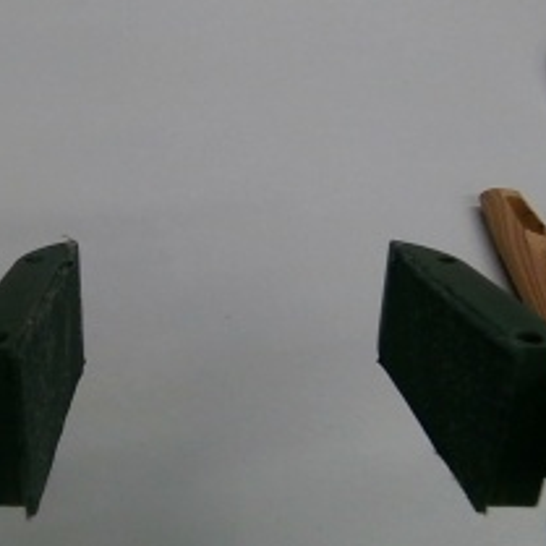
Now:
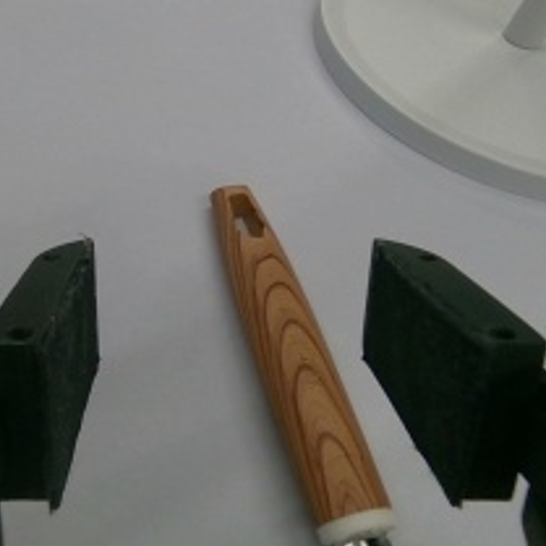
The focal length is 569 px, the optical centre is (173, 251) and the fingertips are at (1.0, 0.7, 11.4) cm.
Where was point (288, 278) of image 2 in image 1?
out of view
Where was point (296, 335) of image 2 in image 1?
out of view
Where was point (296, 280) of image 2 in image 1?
out of view
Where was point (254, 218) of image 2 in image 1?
[533, 218]
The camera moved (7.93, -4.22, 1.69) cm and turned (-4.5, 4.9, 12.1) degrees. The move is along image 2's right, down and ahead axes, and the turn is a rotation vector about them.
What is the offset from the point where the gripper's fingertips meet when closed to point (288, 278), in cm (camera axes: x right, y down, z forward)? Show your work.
In image 1: out of view, so can't triangulate
Depth ≈ 17.9 cm
Right of the camera = (x - centre x) × depth / focal length = (288 - 173) × 17.9 / 569 = 3.6 cm
Down from the camera = (y - centre y) × depth / focal length = (278 - 251) × 17.9 / 569 = 0.8 cm
Offset = (right, down, depth) - fingertips = (3.6, 0.8, 17.9) - (1.0, 0.7, 11.4) = (2.6, 0.1, 6.5) cm
Would the fingertips close on that exact spot? no
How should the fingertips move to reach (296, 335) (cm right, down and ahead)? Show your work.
In image 1: out of view, so can't triangulate
Depth ≈ 16.4 cm
Right of the camera = (x - centre x) × depth / focal length = (296 - 173) × 16.4 / 569 = 3.5 cm
Down from the camera = (y - centre y) × depth / focal length = (335 - 251) × 16.4 / 569 = 2.4 cm
Offset = (right, down, depth) - fingertips = (3.5, 2.4, 16.4) - (1.0, 0.7, 11.4) = (2.5, 1.7, 5.0) cm
Would the fingertips close on that exact spot? no
